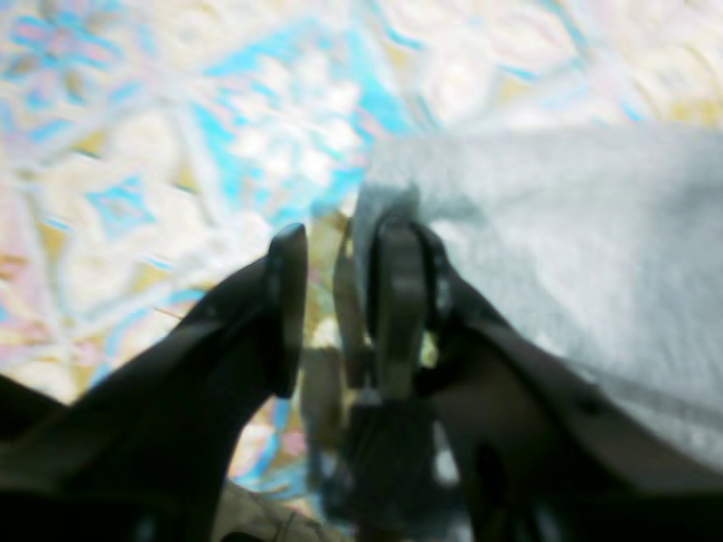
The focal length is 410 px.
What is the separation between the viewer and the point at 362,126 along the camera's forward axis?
0.178 m

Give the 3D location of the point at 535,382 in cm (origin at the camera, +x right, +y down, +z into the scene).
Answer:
(2.8, 1.8, 6.6)

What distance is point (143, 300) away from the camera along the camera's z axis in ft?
0.580

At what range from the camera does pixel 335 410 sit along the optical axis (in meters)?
0.163

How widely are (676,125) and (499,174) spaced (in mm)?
74

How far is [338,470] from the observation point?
0.159 m

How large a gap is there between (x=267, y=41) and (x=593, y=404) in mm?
193

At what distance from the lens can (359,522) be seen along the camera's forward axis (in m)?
0.154

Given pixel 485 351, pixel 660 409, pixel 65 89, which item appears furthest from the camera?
pixel 65 89

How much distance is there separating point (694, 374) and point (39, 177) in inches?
11.20

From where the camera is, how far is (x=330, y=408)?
163 millimetres

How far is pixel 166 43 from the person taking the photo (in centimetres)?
19.1

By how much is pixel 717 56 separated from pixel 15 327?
0.323 metres

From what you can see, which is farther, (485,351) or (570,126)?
(570,126)

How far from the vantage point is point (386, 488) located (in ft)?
0.497

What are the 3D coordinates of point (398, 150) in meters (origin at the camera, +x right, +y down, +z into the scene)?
(0.016, -0.051, 0.173)

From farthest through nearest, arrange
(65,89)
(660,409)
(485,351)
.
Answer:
(65,89), (660,409), (485,351)

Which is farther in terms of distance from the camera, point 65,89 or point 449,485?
point 65,89

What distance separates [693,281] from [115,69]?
0.260 meters

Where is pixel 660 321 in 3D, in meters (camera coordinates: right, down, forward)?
(0.108, 0.018, 0.149)

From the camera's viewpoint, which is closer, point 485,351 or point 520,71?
point 485,351

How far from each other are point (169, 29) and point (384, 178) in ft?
0.417

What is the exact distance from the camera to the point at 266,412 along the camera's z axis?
0.541 feet
